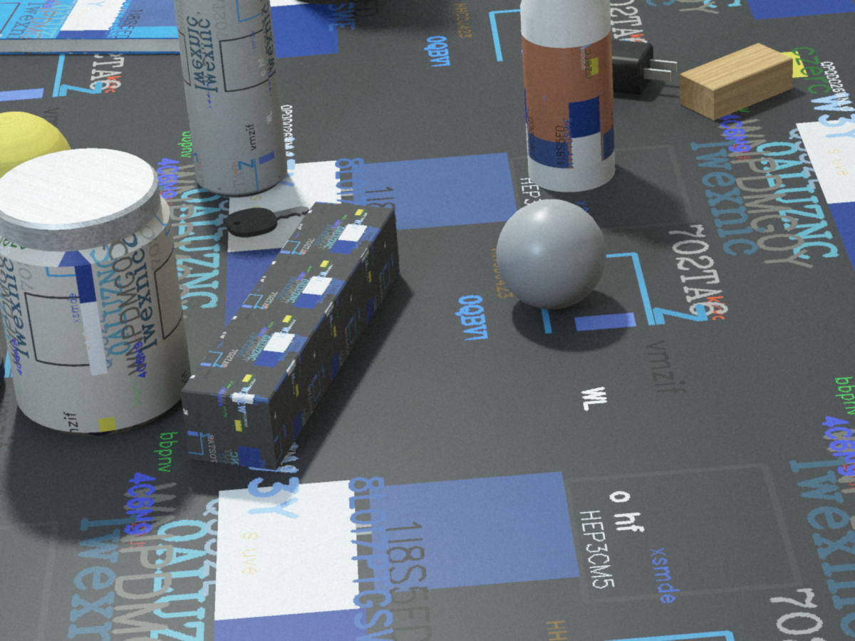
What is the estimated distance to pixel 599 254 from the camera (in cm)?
129.2

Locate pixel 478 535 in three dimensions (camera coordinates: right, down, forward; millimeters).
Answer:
(23, 97, 1148)

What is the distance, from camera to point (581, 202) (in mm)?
1413

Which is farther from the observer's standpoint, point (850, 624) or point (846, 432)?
point (846, 432)

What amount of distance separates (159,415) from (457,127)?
1.119 ft

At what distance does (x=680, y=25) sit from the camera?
1607 mm

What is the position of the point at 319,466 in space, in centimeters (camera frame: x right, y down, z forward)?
(-5.1, 6.9, 120.4)

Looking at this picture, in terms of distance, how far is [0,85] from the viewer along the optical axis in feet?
5.239

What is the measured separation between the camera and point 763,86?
1503 mm

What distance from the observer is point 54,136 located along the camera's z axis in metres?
1.404

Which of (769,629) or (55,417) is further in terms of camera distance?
(55,417)

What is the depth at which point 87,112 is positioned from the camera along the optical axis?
155.5 cm

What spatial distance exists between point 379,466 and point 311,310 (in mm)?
96

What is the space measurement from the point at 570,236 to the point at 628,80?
263 mm

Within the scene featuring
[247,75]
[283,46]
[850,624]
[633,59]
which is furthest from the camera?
[283,46]

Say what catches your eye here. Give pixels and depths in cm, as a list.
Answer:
- ball (551,254): 127.9 cm
- key (258,220): 141.3 cm

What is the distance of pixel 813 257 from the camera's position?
1.344 meters

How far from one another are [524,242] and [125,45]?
1.443ft
